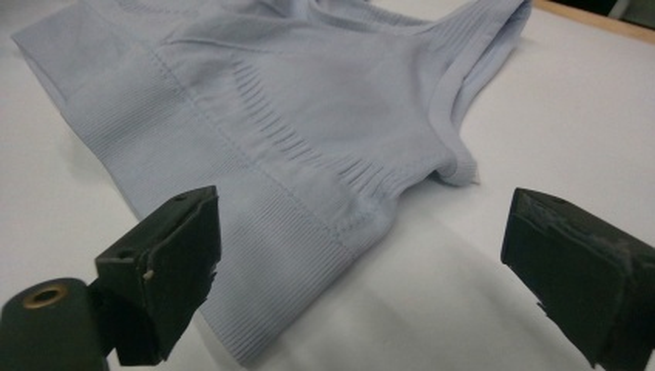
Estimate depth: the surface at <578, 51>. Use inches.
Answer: about 11.1 in
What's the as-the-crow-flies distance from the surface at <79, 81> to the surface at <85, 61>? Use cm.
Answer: about 1.6 cm
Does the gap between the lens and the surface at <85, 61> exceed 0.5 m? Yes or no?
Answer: no
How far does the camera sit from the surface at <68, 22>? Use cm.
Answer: about 25.2 cm
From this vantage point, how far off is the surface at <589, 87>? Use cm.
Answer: about 24.4 cm
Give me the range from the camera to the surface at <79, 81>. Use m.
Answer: about 0.222 m
